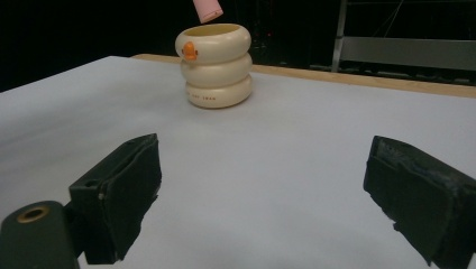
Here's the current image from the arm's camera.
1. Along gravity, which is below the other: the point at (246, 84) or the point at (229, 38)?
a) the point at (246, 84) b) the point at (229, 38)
a
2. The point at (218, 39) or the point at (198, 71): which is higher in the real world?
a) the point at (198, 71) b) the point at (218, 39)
b
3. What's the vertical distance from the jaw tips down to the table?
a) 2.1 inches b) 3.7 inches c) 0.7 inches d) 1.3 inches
b
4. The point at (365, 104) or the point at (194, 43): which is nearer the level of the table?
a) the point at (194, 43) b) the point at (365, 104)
b
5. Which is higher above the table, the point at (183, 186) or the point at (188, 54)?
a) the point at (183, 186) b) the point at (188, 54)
b
